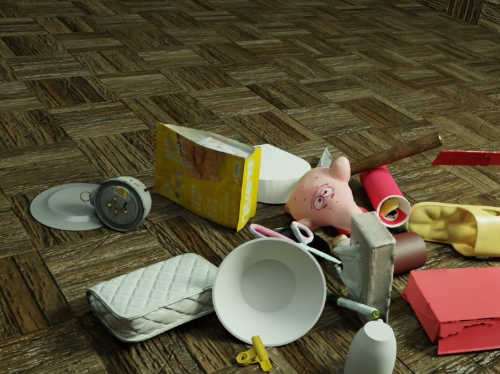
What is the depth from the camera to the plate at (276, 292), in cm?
94.2
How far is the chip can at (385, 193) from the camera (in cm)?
131.2
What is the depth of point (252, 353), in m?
0.885
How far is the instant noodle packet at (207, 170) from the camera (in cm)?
120.7
